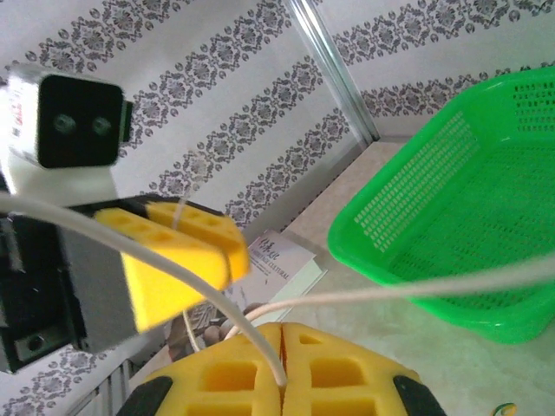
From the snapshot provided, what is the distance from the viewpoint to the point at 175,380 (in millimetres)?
62

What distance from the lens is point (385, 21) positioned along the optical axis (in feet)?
1.907

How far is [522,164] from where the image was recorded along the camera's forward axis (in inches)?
18.34

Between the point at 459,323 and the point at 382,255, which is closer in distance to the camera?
the point at 459,323

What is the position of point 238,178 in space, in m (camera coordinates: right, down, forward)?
(-0.083, -0.071, 0.718)

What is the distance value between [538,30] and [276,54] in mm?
439

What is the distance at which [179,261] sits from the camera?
0.127m

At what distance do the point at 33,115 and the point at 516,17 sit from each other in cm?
54.5

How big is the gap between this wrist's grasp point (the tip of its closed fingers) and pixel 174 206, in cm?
10.5

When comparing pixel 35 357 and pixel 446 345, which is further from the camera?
pixel 446 345

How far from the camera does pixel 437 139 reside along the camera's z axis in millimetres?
500

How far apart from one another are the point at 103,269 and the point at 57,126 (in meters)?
0.071

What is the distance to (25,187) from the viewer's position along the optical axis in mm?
154

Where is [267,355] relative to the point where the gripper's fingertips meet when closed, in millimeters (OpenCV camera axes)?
(-3, -6, -25)

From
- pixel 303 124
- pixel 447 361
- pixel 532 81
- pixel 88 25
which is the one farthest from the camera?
pixel 303 124

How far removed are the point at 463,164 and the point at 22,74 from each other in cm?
54.4

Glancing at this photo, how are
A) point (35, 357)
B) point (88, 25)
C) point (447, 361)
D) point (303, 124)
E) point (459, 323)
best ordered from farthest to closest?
point (303, 124), point (88, 25), point (447, 361), point (459, 323), point (35, 357)

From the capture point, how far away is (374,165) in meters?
0.703

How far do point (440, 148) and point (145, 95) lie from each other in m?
0.502

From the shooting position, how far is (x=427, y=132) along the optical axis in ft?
1.627

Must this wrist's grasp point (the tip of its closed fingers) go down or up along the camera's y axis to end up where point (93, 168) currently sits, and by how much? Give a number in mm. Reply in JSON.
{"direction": "up", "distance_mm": 57}

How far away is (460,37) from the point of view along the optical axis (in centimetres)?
50.5

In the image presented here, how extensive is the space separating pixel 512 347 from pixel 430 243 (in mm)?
165

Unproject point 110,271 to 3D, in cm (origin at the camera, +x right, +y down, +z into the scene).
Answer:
(-6.2, 2.2, 12.5)

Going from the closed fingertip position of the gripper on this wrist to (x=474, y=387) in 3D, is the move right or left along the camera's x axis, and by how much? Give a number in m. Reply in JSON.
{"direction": "right", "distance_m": 0.182}

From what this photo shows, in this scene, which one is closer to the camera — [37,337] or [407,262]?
[37,337]

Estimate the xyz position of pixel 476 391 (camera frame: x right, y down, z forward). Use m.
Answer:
(0.183, 0.165, 0.310)
